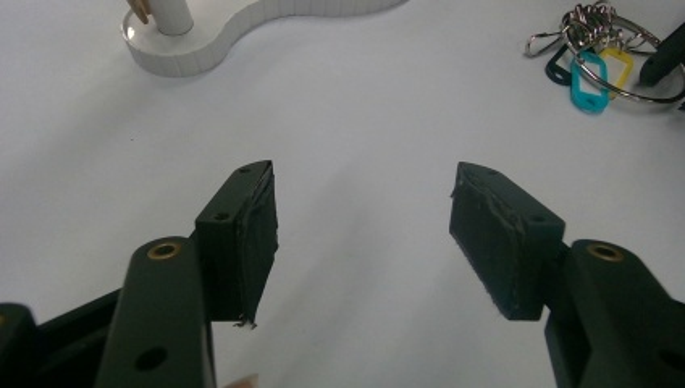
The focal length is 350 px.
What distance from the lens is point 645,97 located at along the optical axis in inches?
8.49

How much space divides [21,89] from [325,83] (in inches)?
6.54

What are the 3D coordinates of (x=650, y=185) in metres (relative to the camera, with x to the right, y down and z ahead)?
(0.173, -0.005, 0.196)

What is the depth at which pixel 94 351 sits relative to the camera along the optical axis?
0.062 meters

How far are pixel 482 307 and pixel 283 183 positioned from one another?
110mm

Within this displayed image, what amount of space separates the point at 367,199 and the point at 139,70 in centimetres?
15.2

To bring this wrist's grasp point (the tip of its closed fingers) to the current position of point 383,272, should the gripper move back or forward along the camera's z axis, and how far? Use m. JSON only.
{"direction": "forward", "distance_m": 0.053}

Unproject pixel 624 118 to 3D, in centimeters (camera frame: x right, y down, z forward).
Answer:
(17.6, -4.7, 21.7)

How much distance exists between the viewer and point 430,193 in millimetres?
181

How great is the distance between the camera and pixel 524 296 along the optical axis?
0.082m

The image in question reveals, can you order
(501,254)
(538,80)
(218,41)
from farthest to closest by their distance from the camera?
(538,80) → (218,41) → (501,254)

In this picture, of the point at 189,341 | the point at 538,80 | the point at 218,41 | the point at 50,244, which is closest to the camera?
the point at 189,341

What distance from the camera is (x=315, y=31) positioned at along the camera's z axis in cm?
22.7

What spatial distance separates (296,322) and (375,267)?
0.140 ft

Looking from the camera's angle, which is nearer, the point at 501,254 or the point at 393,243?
the point at 501,254

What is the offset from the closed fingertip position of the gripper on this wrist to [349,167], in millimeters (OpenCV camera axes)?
(-1, -9, 77)

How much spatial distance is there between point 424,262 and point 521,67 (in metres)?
0.154

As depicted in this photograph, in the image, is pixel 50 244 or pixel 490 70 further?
pixel 490 70

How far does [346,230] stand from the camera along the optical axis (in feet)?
0.553

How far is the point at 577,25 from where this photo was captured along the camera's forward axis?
0.782 ft

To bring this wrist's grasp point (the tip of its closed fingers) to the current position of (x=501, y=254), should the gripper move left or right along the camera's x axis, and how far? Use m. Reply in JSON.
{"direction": "right", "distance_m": 0.034}

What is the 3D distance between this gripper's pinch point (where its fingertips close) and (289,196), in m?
0.074

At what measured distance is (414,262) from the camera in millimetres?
164

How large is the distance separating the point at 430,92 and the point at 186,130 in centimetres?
14.1

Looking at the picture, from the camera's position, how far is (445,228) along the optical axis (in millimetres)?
173

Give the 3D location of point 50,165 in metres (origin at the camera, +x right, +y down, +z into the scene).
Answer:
(-0.144, -0.014, 0.171)

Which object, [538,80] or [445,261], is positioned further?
[538,80]
